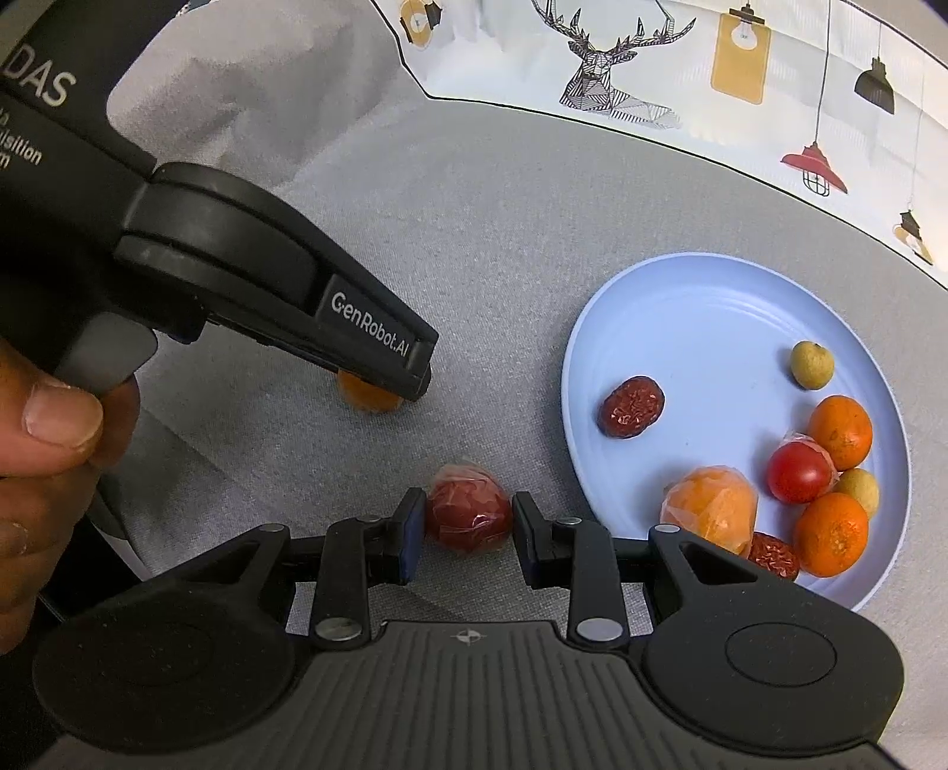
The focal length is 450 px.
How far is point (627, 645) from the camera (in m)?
0.054
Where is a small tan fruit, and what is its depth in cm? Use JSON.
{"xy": [811, 362], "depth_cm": 18.3}
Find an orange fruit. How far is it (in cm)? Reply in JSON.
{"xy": [830, 533], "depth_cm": 13.1}
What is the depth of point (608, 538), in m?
0.088
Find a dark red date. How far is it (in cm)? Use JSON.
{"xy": [637, 402], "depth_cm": 18.1}
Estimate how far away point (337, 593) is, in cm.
6.7
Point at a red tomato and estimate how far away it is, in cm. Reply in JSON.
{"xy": [801, 471], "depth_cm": 15.1}
